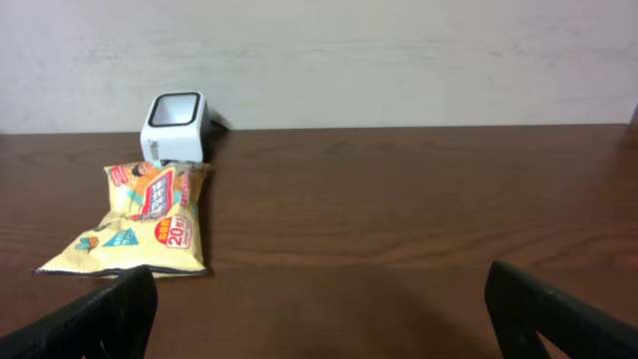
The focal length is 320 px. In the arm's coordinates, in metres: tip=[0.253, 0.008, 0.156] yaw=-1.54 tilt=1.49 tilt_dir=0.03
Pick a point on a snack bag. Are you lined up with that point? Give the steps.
Snack bag: at (145, 233)
Where the gripper would land, going straight down: below the picture
Error right in the picture ~ -0.165 m
Error up in the picture ~ 0.169 m
Picture right, in the arm's axes = (cos(yaw), sin(yaw)) = (cos(-1.54), sin(-1.54)) = (0.031, -1.000)
Picture up, in the arm's axes = (-sin(yaw), cos(yaw)) = (1.000, 0.031)
Move = error right * picture right + error up * picture up = -0.165 * (0.031, -1.000) + 0.169 * (1.000, 0.031) = (0.164, 0.170) m
New position = tip + move = (0.253, 0.008) + (0.164, 0.170) = (0.417, 0.178) m
Distance to move = sqrt(0.164**2 + 0.170**2) = 0.236 m
Lined up (within 0.02 m)? 0.236 >= 0.02, so no
